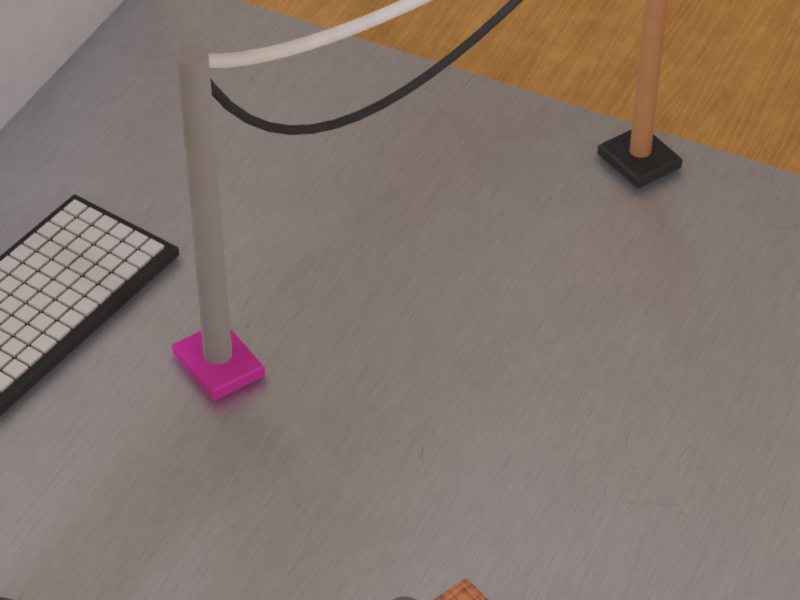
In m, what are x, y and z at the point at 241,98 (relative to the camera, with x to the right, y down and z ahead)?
(-0.162, -0.206, 2.182)

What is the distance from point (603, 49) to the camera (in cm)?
332.8

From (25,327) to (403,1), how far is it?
1.528 ft

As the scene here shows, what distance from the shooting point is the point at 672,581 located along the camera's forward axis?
1750 millimetres

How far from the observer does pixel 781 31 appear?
3.360 m

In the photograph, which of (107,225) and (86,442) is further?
(107,225)

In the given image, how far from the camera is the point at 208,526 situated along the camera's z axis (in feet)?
5.873

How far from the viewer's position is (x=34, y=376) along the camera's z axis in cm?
189.4

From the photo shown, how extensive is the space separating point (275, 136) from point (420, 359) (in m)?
0.339

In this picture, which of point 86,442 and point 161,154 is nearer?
point 86,442

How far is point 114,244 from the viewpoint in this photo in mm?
2006

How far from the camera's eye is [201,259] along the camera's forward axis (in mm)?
1809

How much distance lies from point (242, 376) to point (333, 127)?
24.4cm

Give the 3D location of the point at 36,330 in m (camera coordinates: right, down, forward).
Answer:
(-0.329, 0.028, 1.927)

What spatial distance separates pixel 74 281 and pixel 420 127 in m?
0.400

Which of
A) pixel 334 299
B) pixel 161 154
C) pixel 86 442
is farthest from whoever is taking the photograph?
pixel 161 154

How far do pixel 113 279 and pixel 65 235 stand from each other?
0.256ft

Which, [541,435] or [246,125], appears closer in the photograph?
[541,435]

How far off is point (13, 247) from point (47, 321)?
0.109 meters

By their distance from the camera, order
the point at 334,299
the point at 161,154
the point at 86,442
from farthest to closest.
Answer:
the point at 161,154, the point at 334,299, the point at 86,442

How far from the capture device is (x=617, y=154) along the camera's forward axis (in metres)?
2.100

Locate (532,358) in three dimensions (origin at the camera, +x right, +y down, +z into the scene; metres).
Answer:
(0.120, 0.053, 1.927)

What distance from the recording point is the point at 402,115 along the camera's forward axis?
216.4 centimetres
